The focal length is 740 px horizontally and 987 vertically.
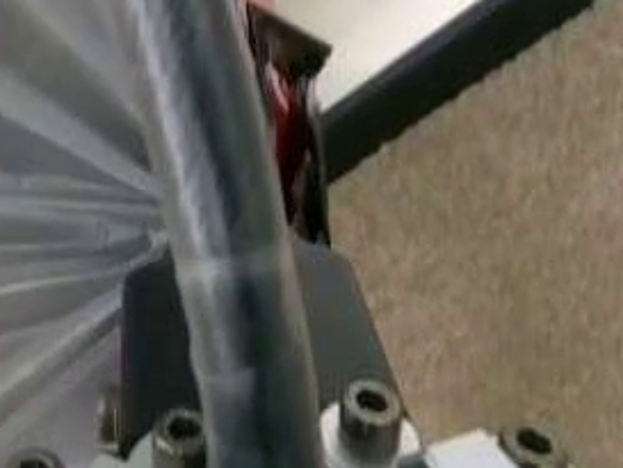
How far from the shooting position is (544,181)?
52.9 cm

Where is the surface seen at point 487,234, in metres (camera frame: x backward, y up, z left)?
(-0.534, 0.000, -0.113)

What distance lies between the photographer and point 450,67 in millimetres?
562

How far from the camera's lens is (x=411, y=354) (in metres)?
0.527

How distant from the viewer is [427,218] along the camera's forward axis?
558 mm

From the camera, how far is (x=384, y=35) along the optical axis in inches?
21.22

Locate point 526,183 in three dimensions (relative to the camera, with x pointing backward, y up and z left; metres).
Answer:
(-0.534, 0.025, -0.138)

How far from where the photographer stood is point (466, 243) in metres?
0.538

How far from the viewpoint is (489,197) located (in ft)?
1.778

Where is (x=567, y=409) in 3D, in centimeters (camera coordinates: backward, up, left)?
(-47.3, -7.7, -14.4)

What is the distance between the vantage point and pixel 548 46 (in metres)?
0.558

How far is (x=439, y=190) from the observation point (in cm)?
56.0
